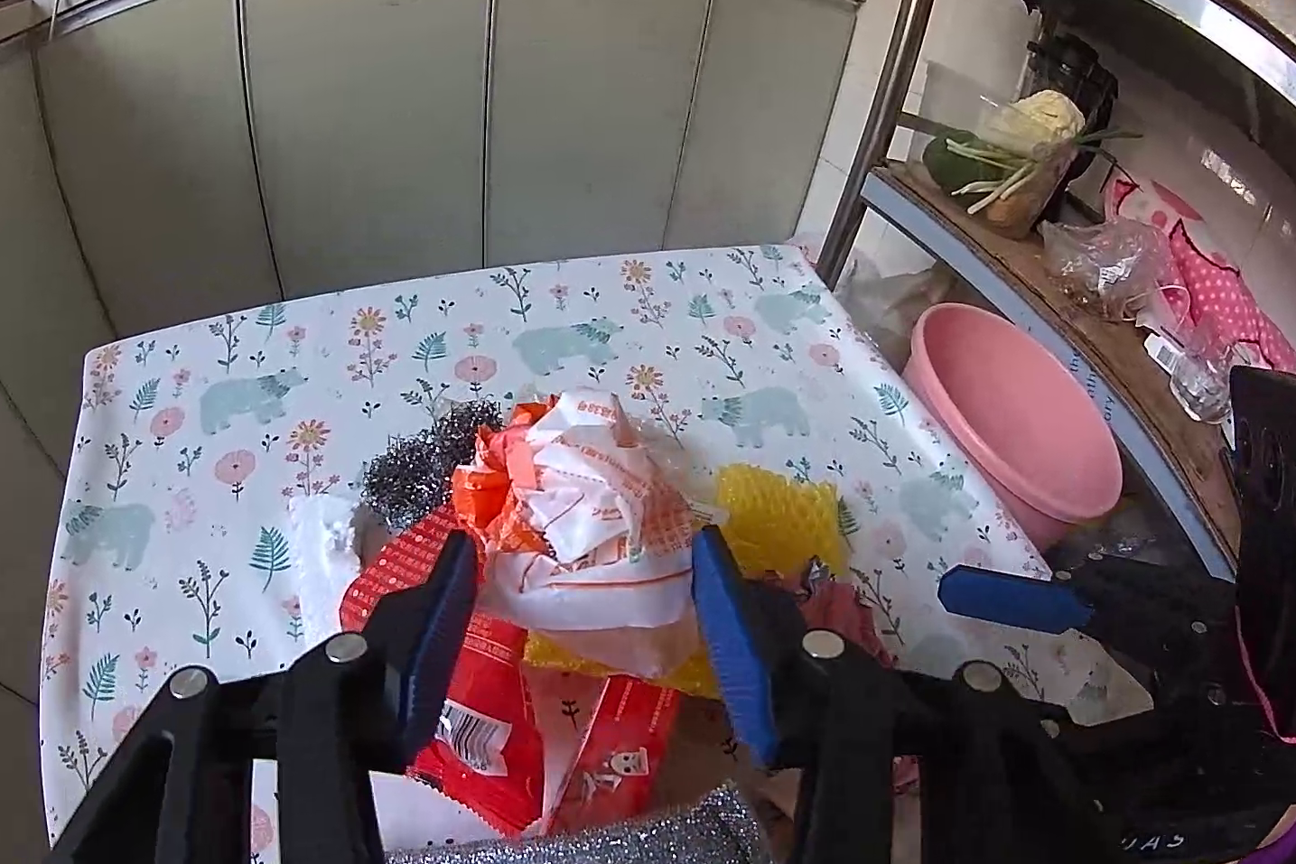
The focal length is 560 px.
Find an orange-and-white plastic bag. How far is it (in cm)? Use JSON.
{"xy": [582, 524], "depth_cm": 10.8}
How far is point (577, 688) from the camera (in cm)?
18.7
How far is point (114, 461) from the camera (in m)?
0.218
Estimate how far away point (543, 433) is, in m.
0.119
